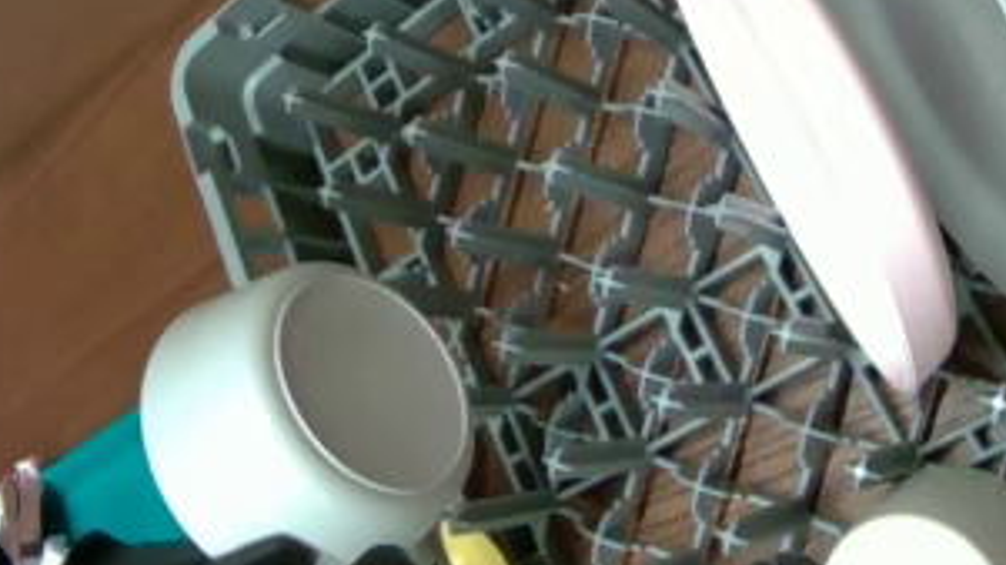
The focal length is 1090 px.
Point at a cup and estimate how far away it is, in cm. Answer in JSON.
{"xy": [305, 429], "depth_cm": 33.6}
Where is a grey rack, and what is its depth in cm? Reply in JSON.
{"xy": [452, 125], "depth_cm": 55.3}
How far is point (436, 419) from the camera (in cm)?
37.9
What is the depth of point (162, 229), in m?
0.675
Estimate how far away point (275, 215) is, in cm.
54.2
